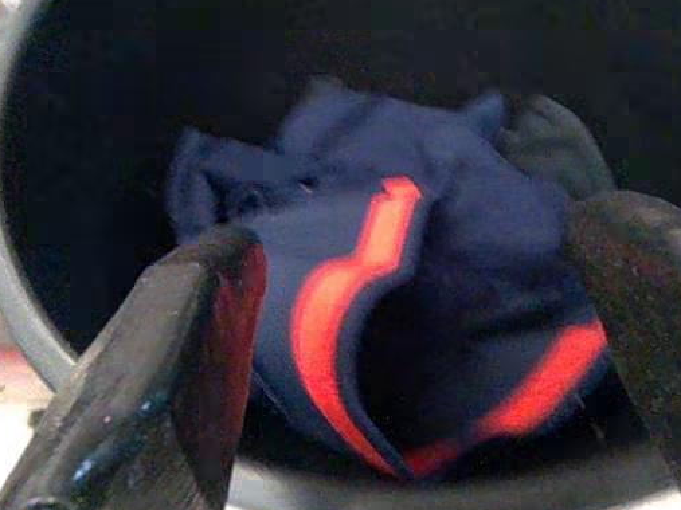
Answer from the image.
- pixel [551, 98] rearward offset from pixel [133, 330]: 27.2 centimetres
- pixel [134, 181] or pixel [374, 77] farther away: Pixel [374, 77]
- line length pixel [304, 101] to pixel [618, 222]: 29.8 centimetres
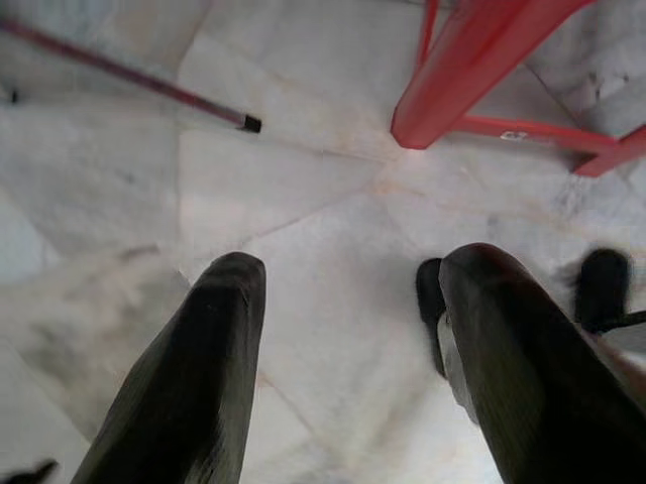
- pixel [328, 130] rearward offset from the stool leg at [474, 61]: 27.4 centimetres
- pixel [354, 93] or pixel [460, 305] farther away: Pixel [354, 93]
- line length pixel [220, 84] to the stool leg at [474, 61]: 42.8 centimetres
